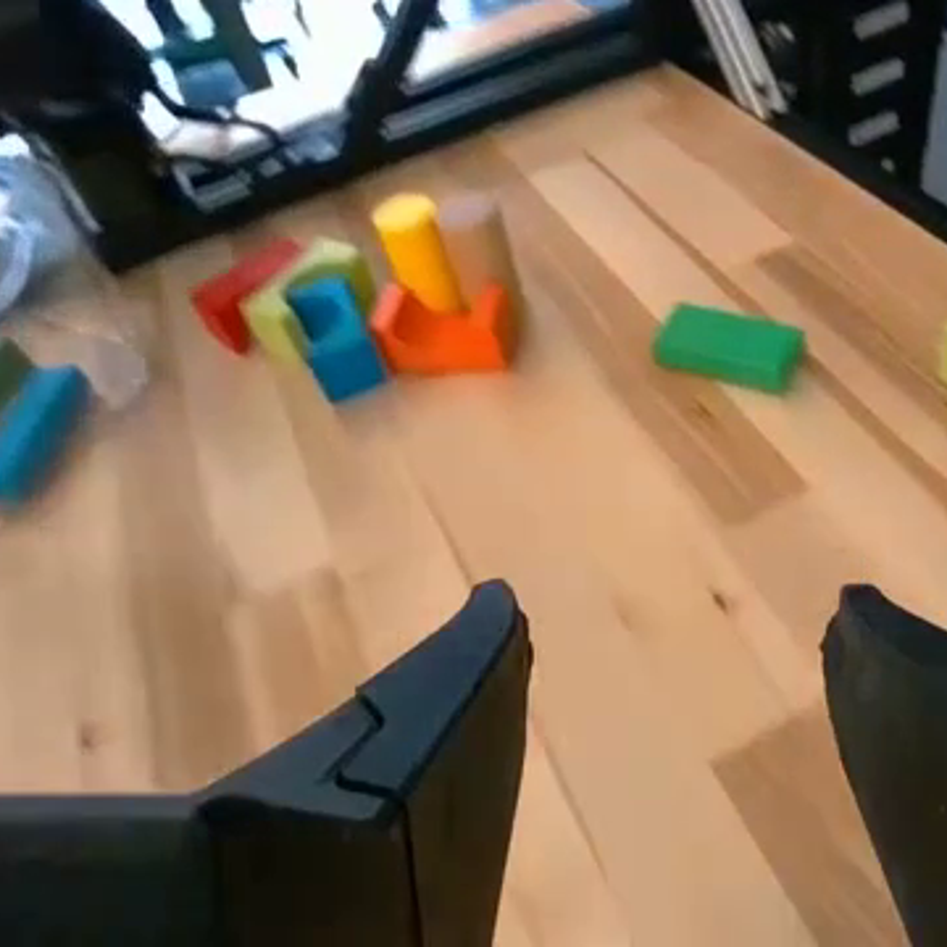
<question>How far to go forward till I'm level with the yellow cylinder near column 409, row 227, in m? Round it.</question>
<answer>roughly 0.30 meters</answer>
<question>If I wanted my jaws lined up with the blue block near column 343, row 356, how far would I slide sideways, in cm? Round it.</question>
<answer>left by 13 centimeters</answer>
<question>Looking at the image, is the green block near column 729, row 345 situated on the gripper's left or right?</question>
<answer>right</answer>
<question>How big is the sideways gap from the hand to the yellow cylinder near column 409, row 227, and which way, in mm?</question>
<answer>left by 95 millimeters</answer>
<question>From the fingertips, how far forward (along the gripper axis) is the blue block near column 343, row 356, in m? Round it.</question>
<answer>roughly 0.29 meters</answer>
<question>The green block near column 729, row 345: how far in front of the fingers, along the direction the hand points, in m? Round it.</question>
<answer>roughly 0.27 meters</answer>
